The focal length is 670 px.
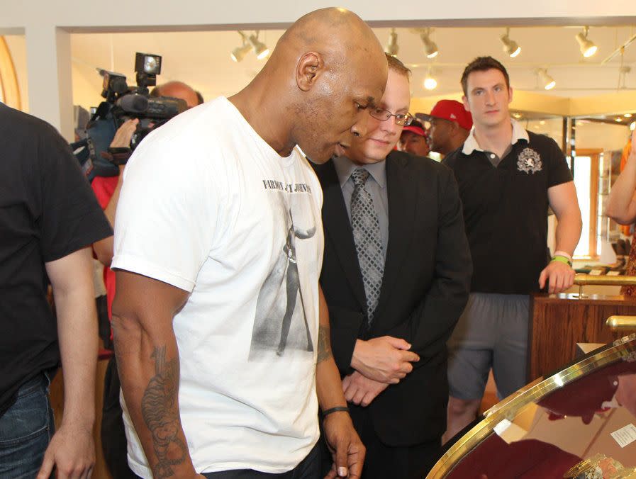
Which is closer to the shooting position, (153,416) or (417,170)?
(153,416)

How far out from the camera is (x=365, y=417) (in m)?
1.99

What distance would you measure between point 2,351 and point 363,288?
0.97 metres

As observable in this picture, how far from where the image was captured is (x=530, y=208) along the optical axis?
2768mm

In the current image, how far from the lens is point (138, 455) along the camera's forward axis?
1248 mm

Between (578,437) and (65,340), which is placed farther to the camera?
(65,340)

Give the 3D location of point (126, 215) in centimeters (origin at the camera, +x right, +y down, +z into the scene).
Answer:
(-30, -4, 104)

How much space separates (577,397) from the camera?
1.07m

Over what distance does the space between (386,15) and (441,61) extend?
25.1 ft

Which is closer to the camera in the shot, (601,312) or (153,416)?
(153,416)

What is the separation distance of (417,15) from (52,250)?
2.28m

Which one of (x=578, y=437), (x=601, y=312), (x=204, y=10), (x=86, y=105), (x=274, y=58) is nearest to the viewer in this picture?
(x=578, y=437)

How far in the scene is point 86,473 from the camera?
1419 millimetres

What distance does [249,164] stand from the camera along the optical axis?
116 centimetres

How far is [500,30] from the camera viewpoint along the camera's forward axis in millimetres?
8484

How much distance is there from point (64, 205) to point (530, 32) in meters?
8.51

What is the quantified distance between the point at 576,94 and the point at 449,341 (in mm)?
9721

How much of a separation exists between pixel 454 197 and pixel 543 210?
2.98ft

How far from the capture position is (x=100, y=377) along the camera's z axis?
260cm

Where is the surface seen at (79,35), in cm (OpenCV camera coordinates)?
(-279, -239, 780)

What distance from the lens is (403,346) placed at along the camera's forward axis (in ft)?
6.25

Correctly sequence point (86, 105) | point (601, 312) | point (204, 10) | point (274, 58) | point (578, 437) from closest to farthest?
point (578, 437)
point (274, 58)
point (601, 312)
point (204, 10)
point (86, 105)

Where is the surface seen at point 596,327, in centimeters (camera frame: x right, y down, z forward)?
(77, 24, 184)
